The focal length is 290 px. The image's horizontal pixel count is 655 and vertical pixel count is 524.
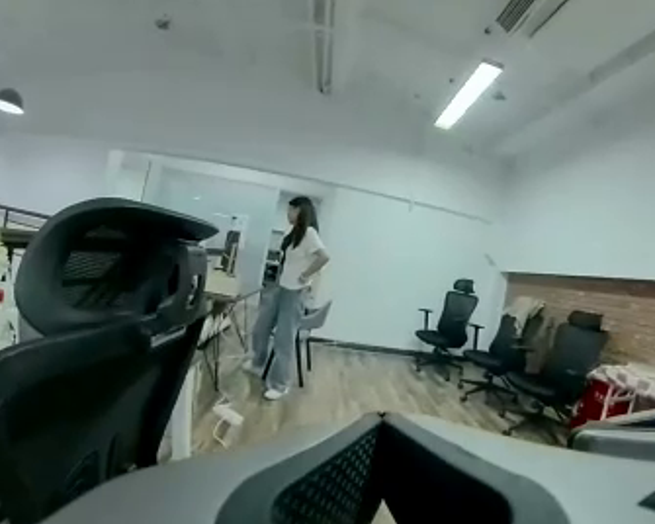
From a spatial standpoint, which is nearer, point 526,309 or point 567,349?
point 567,349

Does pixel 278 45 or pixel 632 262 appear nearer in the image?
pixel 632 262

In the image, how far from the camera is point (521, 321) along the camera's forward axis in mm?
2631

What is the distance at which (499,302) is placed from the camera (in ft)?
11.794

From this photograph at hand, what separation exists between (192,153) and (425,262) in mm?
3291

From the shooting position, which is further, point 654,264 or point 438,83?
point 438,83

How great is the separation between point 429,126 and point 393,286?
2.219 metres

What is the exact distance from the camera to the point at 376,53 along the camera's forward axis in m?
2.739

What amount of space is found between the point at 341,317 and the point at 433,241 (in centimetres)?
155.7

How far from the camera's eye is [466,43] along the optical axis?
7.080ft

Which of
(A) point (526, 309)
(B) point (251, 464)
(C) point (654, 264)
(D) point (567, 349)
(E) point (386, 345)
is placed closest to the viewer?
(B) point (251, 464)

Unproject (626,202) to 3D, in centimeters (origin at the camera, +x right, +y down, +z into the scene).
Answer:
(261.1, -55.2, 177.1)

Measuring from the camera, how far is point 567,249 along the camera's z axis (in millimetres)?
2439

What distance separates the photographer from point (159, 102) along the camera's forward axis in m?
3.447

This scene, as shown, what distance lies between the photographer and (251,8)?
7.933 ft

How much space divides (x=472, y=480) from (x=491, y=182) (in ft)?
14.248

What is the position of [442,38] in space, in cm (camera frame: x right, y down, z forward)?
(99.0, -211.3, 221.0)

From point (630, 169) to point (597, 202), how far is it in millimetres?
469

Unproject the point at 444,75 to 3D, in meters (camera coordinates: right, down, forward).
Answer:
(1.201, -2.053, 2.705)

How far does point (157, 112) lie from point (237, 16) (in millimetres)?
1647

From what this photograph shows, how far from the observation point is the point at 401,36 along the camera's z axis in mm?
2376

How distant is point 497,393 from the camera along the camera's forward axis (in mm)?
2617

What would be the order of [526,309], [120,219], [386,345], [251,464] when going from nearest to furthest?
[251,464], [120,219], [526,309], [386,345]
